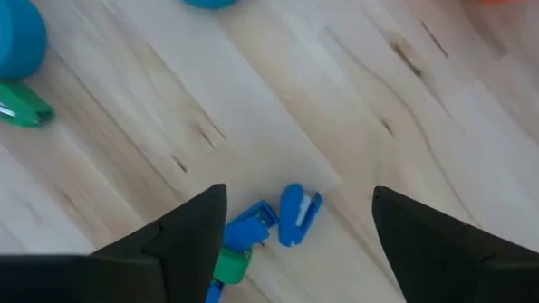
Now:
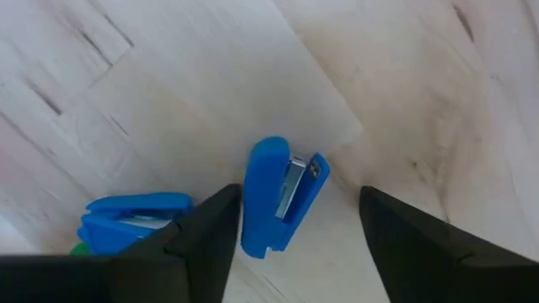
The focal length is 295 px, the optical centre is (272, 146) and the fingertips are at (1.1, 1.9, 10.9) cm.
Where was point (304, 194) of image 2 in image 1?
[310, 213]
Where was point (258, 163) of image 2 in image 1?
[287, 196]
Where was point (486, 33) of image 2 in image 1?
[400, 133]
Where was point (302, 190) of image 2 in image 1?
[309, 211]
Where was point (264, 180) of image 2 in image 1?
[290, 204]
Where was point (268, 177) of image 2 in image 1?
[292, 203]
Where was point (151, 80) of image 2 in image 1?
[234, 156]
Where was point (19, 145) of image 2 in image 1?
[163, 188]
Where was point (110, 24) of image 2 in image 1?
[215, 129]
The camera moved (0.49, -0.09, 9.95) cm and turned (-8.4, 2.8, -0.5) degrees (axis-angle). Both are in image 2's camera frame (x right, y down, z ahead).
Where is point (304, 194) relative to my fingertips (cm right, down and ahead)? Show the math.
Same point in image 1: (310, 213)
Lens distortion: small
Without the rotation = (310, 213) rotated by (8.4, -2.8, 0.5) degrees = (294, 169)
Disparity in y = 169 - 194 = -25 px
Pixels from centre = 169 - 146 = 23 px
Depth = (focal length · move down - pixels from centre · move ahead) / disparity = (295 · (-0.09) - 23 · 9.95) / (-25) = (-26.55 - 228.85) / (-25) = -255.4 / (-25) = 10.2 cm
Right of the camera = (x - centre x) · depth / focal length = (304 - 272) · 10.2 / 295 = 1.1 cm
Down from the camera = (y - centre y) · depth / focal length = (194 - 146) · 10.2 / 295 = 1.7 cm
From the fingertips = (right, down, depth) - fingertips = (1.1, 1.7, 10.2) - (1.1, 1.9, 10.9) = (0.0, -0.2, -0.7) cm
Would the fingertips close on that exact spot? yes
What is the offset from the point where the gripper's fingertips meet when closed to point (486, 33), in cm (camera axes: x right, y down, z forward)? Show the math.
Same point in image 1: (400, 133)
Lens distortion: small
Without the rotation = (400, 133) rotated by (8.4, -2.8, 0.5) degrees = (385, 91)
Disparity in x = 385 - 486 = -101 px
Pixels from centre = 385 - 272 = 113 px
Depth = (focal length · move right - pixels from centre · move ahead) / disparity = (295 · 0.49 - 113 · 9.95) / (-101) = (144.55 - 1124.35) / (-101) = -979.8 / (-101) = 9.7 cm
Right of the camera = (x - centre x) · depth / focal length = (486 - 272) · 9.7 / 295 = 7.0 cm
Down from the camera = (y - centre y) · depth / focal length = (33 - 146) · 9.7 / 295 = -3.7 cm
From the fingertips = (right, down, depth) - fingertips = (7.0, -3.7, 9.7) - (1.1, 1.9, 10.9) = (5.9, -5.6, -1.2) cm
Would the fingertips close on that exact spot? no
